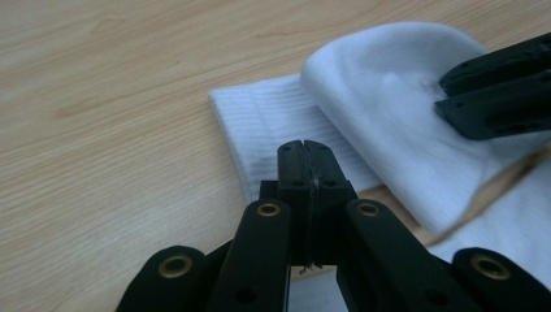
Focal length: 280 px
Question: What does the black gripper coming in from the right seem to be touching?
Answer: White, sock-like fabric

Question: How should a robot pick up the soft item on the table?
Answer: Pinch a fabric edge and lift gently

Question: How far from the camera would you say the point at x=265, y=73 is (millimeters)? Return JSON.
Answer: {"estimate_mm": 158}

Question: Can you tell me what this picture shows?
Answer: Black robot gripper fingers are close to white, sock-like fabric, part of it ribbed and part folded over, on a light wood-grain surface, with another black gripper reaching in from the right.

